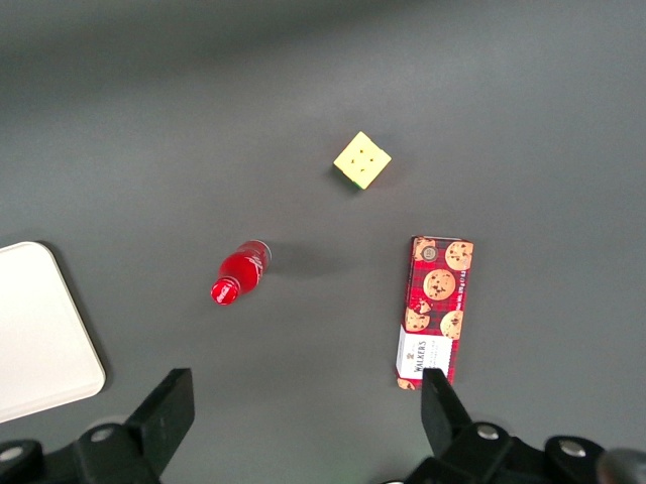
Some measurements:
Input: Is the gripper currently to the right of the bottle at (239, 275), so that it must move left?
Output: yes
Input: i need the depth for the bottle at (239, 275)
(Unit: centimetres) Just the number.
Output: 46.3
